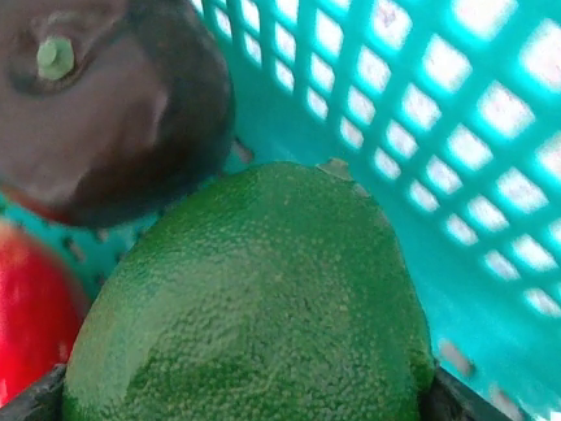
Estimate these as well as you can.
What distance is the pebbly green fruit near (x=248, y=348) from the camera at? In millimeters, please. 70 mm
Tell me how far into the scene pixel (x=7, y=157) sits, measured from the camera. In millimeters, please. 89 mm
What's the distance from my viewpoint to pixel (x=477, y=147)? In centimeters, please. 9.1 cm
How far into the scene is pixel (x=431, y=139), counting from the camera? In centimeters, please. 9.9 cm
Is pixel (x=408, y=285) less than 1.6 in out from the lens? no
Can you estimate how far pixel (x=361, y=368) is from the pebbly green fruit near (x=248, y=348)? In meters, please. 0.017 m
